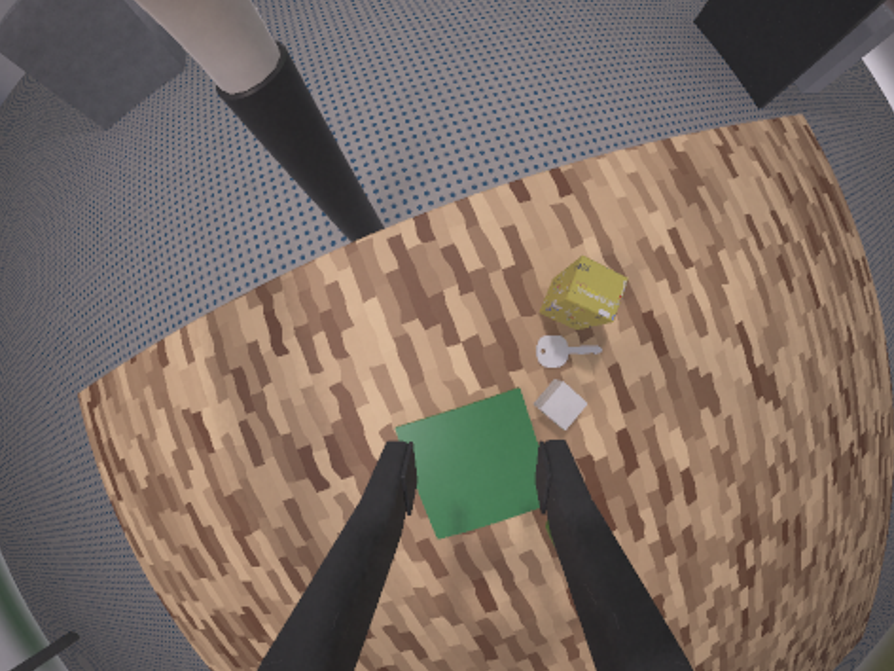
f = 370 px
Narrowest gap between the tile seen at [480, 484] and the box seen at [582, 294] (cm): 5.9
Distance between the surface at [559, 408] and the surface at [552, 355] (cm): 4.4
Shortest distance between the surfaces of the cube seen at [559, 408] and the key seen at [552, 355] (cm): 0.9
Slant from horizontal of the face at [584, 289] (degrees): 1
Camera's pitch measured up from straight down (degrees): 3
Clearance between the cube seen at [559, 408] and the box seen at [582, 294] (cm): 4.3
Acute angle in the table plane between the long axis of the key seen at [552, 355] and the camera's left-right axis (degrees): 0
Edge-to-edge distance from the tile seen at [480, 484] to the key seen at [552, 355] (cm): 2.4
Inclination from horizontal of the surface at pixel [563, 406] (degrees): 0
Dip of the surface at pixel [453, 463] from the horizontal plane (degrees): 0
